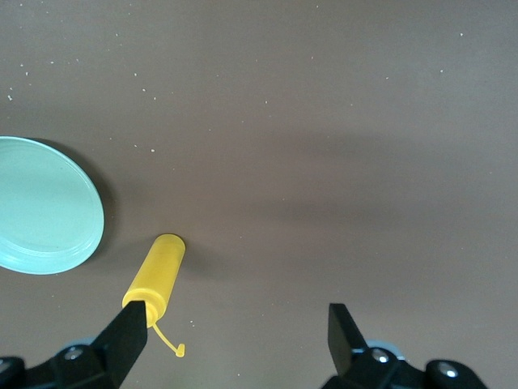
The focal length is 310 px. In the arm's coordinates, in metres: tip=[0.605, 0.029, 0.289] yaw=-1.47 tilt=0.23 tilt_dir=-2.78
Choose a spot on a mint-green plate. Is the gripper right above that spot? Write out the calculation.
Mint-green plate: pixel (51, 207)
Spot straight below the gripper: (238, 171)
Gap right in the image ≈ -0.262 m
Gap up in the image ≈ -0.046 m
Image right, in the arm's axes = (cos(yaw), sin(yaw)) = (cos(-1.47), sin(-1.47)) = (0.101, -0.995)
Image up, in the arm's axes = (-sin(yaw), cos(yaw)) = (0.995, 0.101)
Move = gap right × image right + gap up × image up = -0.262 × (0.101, -0.995) + (-0.046) × (0.995, 0.101) = (-0.072, 0.256) m
Target = tip + move = (0.605, 0.029) + (-0.072, 0.256) = (0.533, 0.285) m
Length of the move = √((-0.072)² + 0.256²) = 0.266 m
Lined up (within 0.02 m)? 0.266 ≥ 0.02, so no
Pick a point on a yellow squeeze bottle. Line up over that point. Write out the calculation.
Yellow squeeze bottle: pixel (151, 285)
Spot straight below the gripper: (238, 171)
Gap right in the image ≈ -0.102 m
Gap up in the image ≈ -0.102 m
Image right, in the arm's axes = (cos(yaw), sin(yaw)) = (cos(-1.47), sin(-1.47)) = (0.101, -0.995)
Image up, in the arm's axes = (-sin(yaw), cos(yaw)) = (0.995, 0.101)
Move = gap right × image right + gap up × image up = -0.102 × (0.101, -0.995) + (-0.102) × (0.995, 0.101) = (-0.112, 0.091) m
Target = tip + move = (0.605, 0.029) + (-0.112, 0.091) = (0.493, 0.120) m
Length of the move = √((-0.112)² + 0.091²) = 0.144 m
Lined up before moving (within 0.02 m)? 0.144 ≥ 0.02, so no
